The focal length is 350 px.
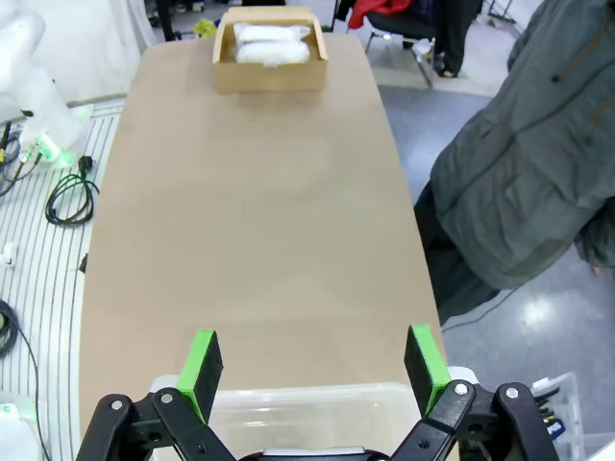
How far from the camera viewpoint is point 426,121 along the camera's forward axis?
200.4cm

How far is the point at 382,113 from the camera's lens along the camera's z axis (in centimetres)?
73.2

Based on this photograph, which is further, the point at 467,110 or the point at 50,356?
the point at 467,110

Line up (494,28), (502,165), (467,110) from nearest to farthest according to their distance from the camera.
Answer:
(502,165), (467,110), (494,28)

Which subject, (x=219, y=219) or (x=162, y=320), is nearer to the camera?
(x=162, y=320)

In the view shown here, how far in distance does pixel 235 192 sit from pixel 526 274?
1.953 feet

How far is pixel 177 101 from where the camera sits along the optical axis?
2.341ft

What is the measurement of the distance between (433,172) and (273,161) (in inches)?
14.84

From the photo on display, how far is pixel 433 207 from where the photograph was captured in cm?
79.9

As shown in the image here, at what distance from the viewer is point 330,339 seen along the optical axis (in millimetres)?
517

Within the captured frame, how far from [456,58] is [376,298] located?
229.5 centimetres

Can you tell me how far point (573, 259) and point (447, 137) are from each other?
1.101 meters

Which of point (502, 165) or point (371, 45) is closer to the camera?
point (502, 165)

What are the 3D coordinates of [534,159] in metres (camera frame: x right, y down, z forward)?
(0.363, -0.126, 0.472)

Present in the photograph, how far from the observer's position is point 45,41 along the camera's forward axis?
1.236 meters

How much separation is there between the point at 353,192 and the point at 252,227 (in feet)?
0.636

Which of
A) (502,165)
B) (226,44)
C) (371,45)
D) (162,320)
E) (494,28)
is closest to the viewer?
(162,320)

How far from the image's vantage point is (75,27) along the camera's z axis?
125.8 centimetres

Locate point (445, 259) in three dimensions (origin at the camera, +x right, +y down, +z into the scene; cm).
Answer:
(32.2, 5.0, 78.2)

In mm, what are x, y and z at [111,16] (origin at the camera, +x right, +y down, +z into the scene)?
(-989, -1116, 1308)

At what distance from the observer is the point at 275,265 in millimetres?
563

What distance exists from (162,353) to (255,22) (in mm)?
755

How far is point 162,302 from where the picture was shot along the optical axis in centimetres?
52.2
